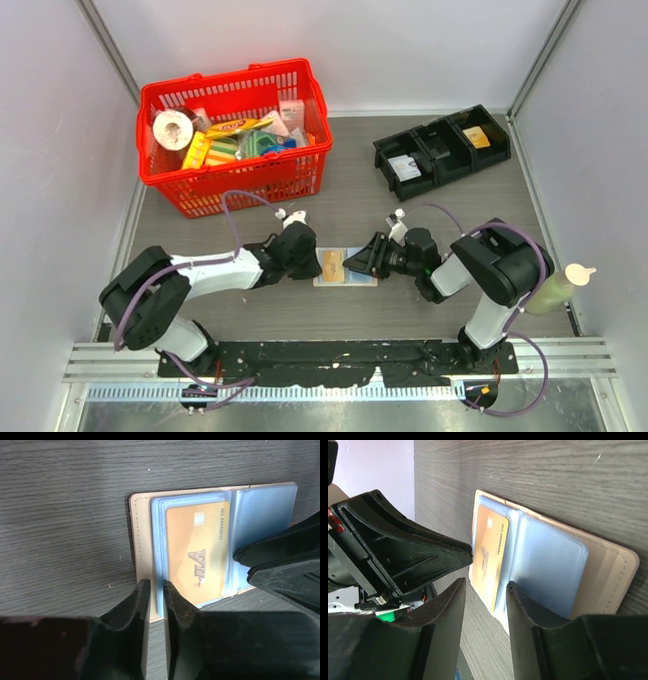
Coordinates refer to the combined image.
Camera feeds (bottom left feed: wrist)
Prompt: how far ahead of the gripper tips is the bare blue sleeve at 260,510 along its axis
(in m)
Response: 0.062 m

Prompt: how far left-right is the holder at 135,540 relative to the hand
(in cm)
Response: Left: 1.4 cm

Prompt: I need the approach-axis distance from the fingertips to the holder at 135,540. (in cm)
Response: 1.8 cm

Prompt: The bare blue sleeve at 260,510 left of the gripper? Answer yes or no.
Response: No

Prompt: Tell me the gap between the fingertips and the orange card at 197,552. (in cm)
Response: 4.3 cm

